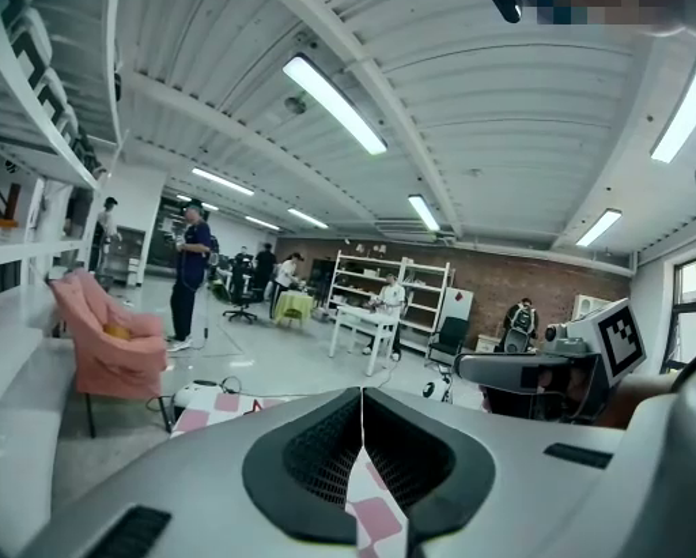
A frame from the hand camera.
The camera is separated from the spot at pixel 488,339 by 345.3 centimeters.
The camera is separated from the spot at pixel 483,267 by 390.7 centimeters.
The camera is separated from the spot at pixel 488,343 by 343.4 centimeters.
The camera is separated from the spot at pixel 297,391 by 191.0 centimeters.
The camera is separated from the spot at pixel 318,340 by 362.4 centimeters.
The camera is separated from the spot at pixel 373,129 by 164.6 centimeters.
